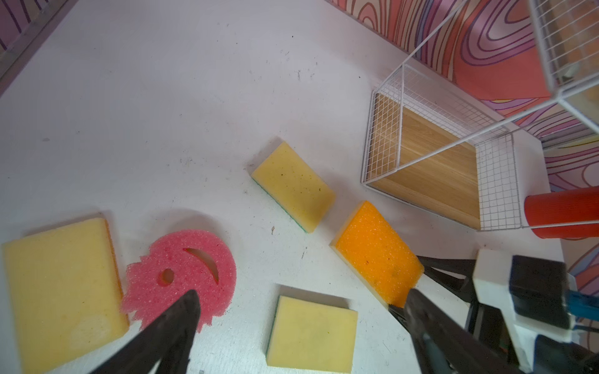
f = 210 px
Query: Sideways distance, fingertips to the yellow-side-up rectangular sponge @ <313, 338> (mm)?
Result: 15 to the right
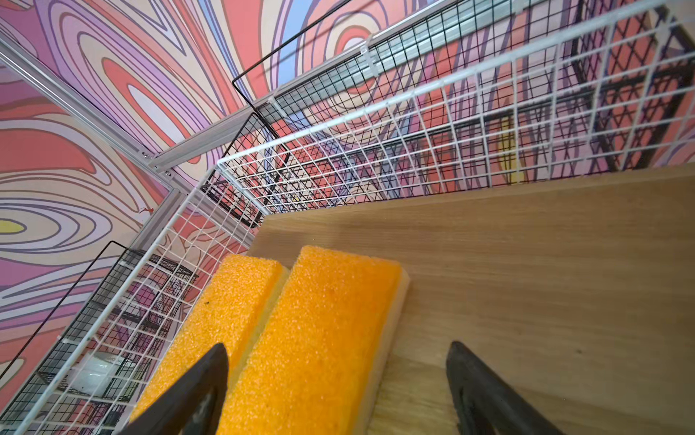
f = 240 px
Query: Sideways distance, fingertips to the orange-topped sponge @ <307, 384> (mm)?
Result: 14 to the left
